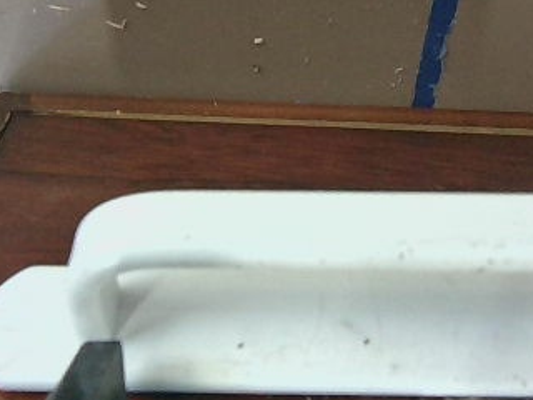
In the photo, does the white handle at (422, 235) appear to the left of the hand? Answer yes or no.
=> no
